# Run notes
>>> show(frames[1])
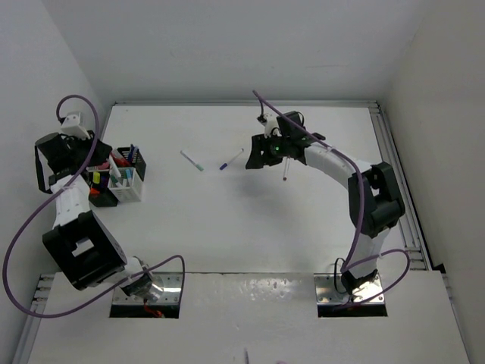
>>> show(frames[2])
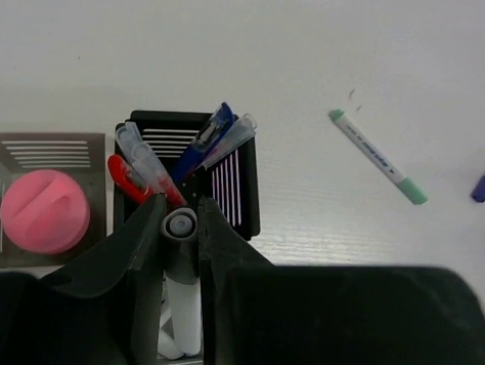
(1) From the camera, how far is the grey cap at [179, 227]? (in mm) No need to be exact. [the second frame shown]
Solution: 124 mm.
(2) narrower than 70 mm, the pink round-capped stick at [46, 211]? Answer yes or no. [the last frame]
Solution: Yes.
